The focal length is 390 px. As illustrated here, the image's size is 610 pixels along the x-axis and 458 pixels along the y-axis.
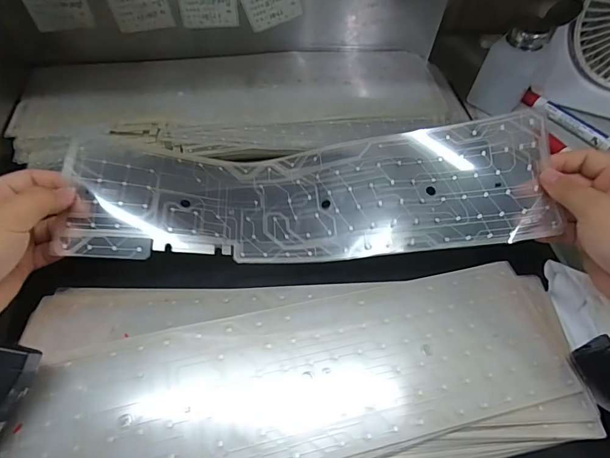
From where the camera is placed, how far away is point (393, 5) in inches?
17.65

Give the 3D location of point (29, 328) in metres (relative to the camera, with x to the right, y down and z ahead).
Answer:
(-0.212, 0.077, 0.304)

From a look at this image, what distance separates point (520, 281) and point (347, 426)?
194 mm

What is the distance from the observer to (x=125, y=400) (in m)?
0.269

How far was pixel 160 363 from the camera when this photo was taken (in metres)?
0.284

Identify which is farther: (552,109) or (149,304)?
(552,109)

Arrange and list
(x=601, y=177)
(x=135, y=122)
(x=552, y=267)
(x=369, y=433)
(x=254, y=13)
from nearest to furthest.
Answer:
(x=369, y=433) → (x=601, y=177) → (x=552, y=267) → (x=135, y=122) → (x=254, y=13)

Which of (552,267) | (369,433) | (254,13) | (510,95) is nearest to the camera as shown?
(369,433)

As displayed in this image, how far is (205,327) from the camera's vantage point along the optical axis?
0.994 feet

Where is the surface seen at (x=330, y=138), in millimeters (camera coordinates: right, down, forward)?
(26, -90, 392)

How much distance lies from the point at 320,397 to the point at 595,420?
197 millimetres

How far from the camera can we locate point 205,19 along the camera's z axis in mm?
430

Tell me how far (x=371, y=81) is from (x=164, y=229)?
0.918ft

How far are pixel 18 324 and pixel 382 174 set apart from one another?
1.052ft

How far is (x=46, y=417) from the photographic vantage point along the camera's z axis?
0.262 m

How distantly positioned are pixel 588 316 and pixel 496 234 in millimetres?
98

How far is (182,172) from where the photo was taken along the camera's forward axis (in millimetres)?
356

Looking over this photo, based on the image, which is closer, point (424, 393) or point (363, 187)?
point (424, 393)

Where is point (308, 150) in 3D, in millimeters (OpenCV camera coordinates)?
(4, -76, 380)

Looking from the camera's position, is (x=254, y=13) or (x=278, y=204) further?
(x=254, y=13)

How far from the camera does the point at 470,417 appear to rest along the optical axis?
10.81 inches

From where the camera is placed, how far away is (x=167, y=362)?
28.5 cm

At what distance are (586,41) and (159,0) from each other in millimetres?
484
